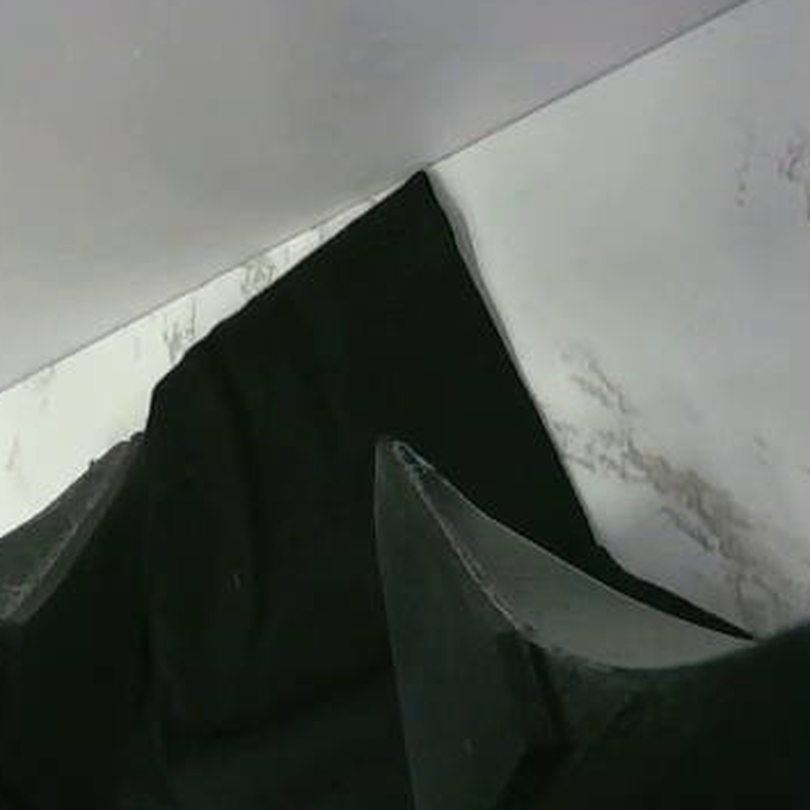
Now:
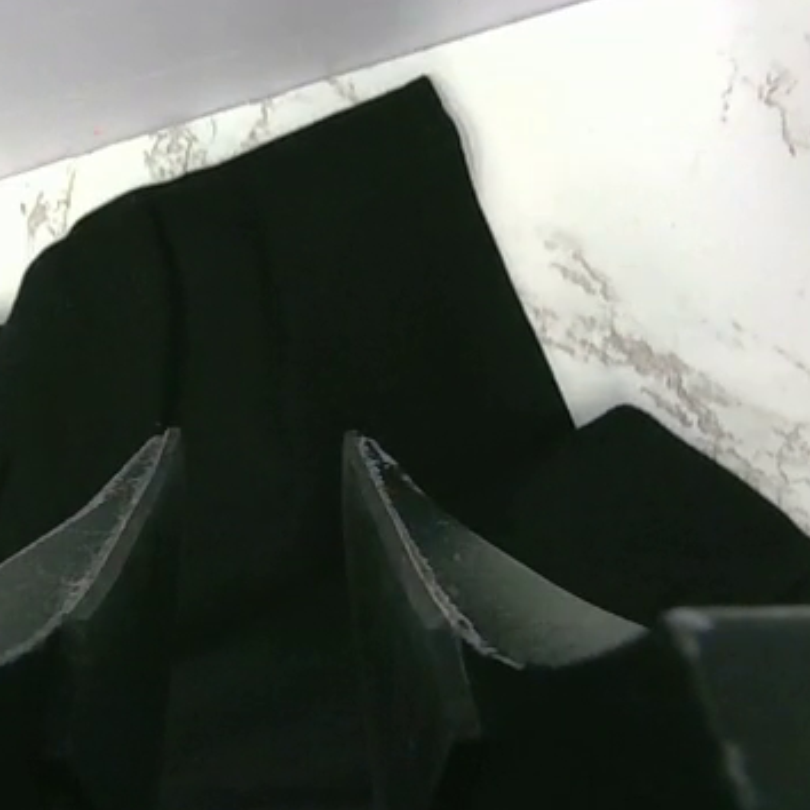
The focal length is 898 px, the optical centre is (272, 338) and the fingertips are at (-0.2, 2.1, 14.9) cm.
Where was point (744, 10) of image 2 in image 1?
[761, 66]
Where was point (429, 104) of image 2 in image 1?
[428, 199]
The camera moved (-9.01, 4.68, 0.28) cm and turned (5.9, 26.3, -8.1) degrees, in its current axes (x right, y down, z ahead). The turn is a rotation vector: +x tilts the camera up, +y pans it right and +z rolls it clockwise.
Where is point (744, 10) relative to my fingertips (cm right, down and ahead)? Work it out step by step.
In image 1: (761, 66)
Lens distortion: small
Corrected for the turn = (761, 66) rotated by (-5.9, -26.3, 8.1) degrees = (325, 227)
Parallax in x = 325 − 744 = -419 px
Pixels from centre = 325 − 272 = 53 px
Depth = (focal length × move right − pixels from centre × move ahead) ÷ parallax = (898 × (-9.01) − 53 × 0.28) ÷ (-419) = (-8090.98 − 14.84) ÷ (-419) = -8105.82 ÷ (-419) = 19.3 cm
Right of the camera ≈ 10.3 cm
Down from the camera ≈ -7.1 cm
Offset = (right, down, depth) − fingertips = (10.3, -7.1, 19.3) − (-0.2, 2.1, 14.9) = (10.5, -9.2, 4.4) cm
Between the fingers? no
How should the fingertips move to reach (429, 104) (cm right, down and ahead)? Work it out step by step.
In image 1: (428, 199)
Lens distortion: small
Corrected for the turn = (428, 199) rotated by (-5.9, -26.3, 8.1) degrees = (21, 285)
Parallax in x = 21 − 429 = -408 px
Pixels from centre = 21 − 272 = -251 px
Depth = (focal length × move right − pixels from centre × move ahead) ÷ parallax = (898 × (-9.01) − (-251) × 0.28) ÷ (-408) = (-8090.98 − (-70.28)) ÷ (-408) = -8020.7 ÷ (-408) = 19.7 cm
Right of the camera = (x − centre x) × depth ÷ focal length = (429 − 272) × 19.7 ÷ 898 = 3.4 cm
Down from the camera = (y − centre y) × depth ÷ focal length = (104 − 338) × 19.7 ÷ 898 = -5.1 cm
Offset = (right, down, depth) − fingertips = (3.4, -5.1, 19.7) − (-0.2, 2.1, 14.9) = (3.6, -7.2, 4.8) cm
Between the fingers? no
